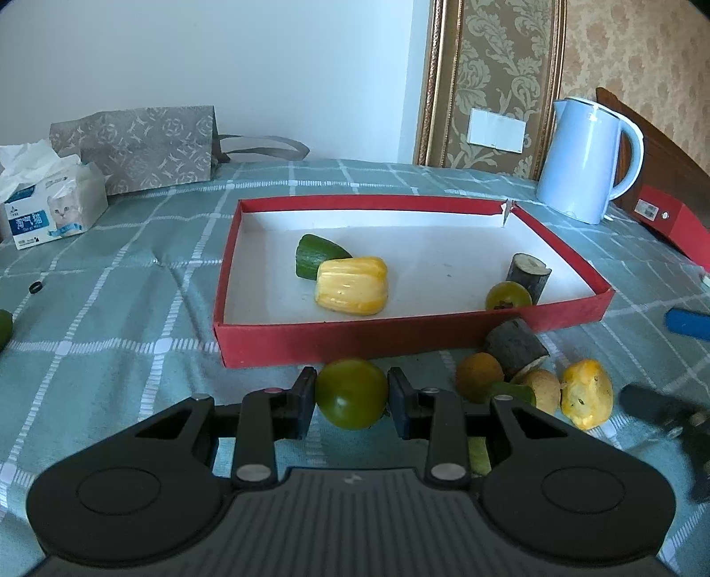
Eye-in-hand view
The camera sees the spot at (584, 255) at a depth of 0.371 m.
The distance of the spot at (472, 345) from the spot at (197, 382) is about 0.171 m.
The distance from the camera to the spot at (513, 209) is 0.370 m.
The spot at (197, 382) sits 0.167 m from the camera.
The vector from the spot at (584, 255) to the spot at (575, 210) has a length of 0.201 m.
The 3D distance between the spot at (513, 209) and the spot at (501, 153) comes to 0.491 m.
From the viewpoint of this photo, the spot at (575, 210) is 0.507 m away.
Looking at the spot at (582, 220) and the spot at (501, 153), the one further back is the spot at (501, 153).
